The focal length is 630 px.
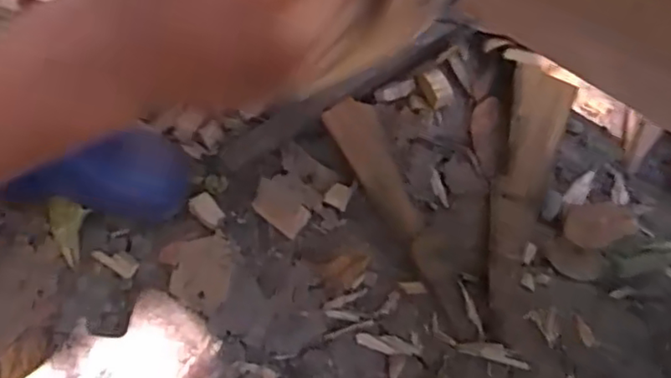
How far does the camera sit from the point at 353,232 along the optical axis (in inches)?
29.58

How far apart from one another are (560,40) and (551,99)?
0.326 m

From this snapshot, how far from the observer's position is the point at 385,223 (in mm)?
745

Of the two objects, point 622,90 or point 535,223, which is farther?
point 535,223

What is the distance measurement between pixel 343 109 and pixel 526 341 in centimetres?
34.7

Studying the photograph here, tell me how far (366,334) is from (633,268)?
31.4 cm

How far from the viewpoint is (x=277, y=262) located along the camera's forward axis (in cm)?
73.7

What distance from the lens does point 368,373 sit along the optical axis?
0.689 meters

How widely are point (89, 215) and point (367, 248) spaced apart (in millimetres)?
341

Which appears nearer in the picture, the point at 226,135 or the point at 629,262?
the point at 629,262

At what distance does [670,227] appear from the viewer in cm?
73.0

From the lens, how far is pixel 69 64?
22.7cm

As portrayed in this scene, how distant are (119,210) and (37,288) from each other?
0.126m

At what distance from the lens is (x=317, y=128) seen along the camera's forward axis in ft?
2.644

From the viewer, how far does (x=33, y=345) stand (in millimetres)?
718

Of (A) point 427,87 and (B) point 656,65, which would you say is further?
(A) point 427,87

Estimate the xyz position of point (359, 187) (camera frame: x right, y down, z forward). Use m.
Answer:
(0.029, -0.002, 0.759)

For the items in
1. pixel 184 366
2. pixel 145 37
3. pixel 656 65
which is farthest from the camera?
pixel 184 366

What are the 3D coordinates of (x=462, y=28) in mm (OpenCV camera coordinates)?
(164, -208, 813)

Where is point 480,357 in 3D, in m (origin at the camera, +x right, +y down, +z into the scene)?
(0.159, 0.185, 0.689)

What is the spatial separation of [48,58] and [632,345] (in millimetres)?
670

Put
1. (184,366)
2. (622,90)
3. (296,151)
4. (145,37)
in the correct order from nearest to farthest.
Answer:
(145,37), (622,90), (184,366), (296,151)

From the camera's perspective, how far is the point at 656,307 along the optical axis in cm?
70.3
